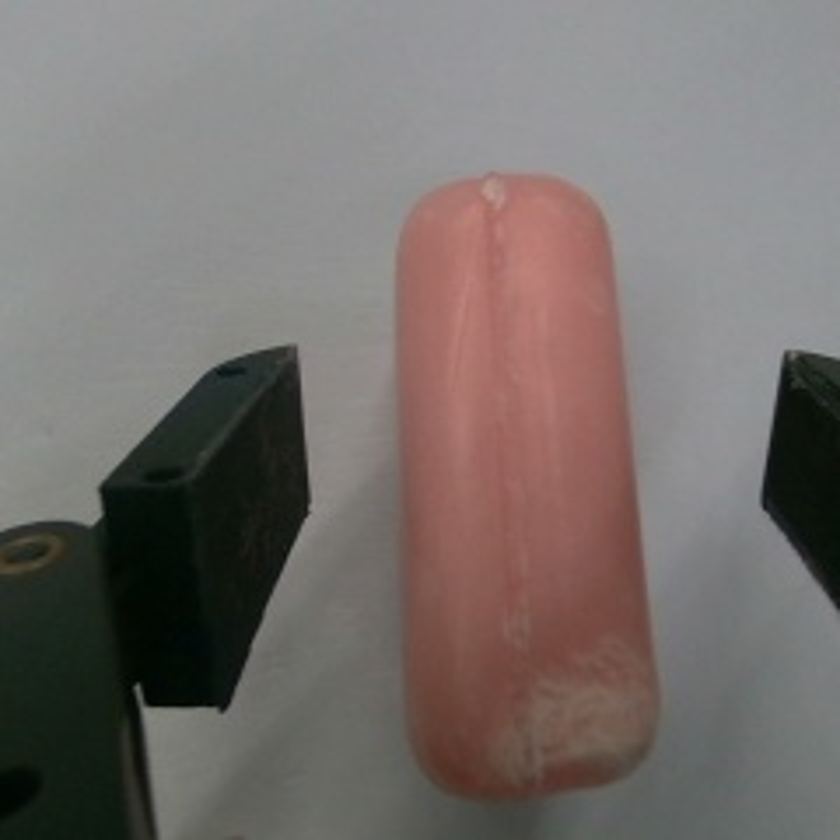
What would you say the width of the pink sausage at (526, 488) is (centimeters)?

3 centimeters

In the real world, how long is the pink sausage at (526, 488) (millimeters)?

77 millimeters

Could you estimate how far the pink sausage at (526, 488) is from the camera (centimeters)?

9 centimeters

